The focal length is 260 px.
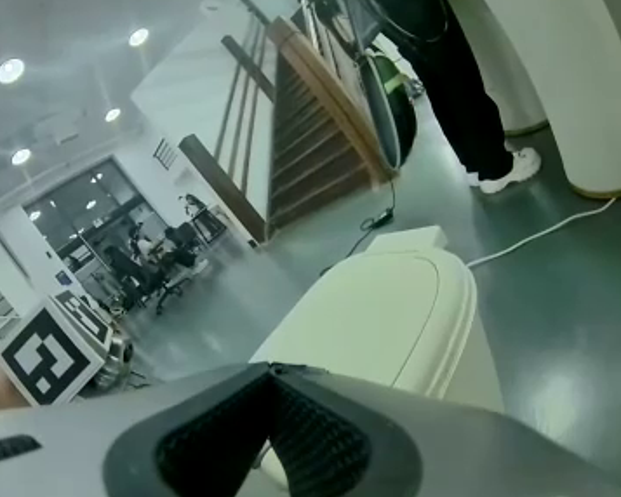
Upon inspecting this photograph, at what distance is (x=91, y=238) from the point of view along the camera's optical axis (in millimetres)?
5180

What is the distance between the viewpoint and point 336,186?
2161mm

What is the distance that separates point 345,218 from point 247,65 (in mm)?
3364

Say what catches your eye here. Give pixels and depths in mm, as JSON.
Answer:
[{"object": "bin", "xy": [381, 325], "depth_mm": 238}]

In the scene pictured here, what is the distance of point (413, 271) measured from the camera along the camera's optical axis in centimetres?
26.9

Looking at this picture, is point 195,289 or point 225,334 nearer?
point 225,334

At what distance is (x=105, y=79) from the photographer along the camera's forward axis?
4.10 m

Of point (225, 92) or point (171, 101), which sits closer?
point (171, 101)

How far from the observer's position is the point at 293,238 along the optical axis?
7.101 feet

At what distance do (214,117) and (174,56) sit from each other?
109.1cm

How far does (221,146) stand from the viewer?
258.1cm

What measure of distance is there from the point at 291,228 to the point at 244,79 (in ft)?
8.41

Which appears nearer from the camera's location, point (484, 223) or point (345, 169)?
point (484, 223)

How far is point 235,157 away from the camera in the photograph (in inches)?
105.09

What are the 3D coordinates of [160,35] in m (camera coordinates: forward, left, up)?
(4.390, 3.345, 5.026)

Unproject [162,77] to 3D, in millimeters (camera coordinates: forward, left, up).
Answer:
(2301, 1613, 1941)

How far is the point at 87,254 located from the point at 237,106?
543.1 centimetres

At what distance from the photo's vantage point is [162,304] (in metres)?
3.38
